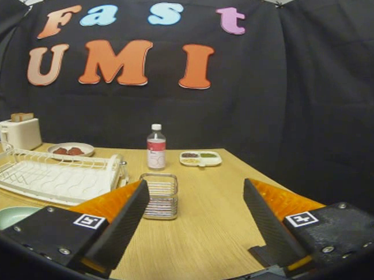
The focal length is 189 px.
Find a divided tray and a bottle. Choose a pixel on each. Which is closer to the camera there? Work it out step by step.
Divided tray: pixel (201, 157), depth: about 72.8 cm
Bottle: pixel (157, 147), depth: about 57.7 cm
Comparison: 57.7 < 72.8
Closer to the camera: bottle
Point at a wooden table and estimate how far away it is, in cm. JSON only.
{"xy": [208, 237], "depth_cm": 27.0}
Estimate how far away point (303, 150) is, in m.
0.821
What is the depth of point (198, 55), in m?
0.879
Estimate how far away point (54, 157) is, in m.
0.492
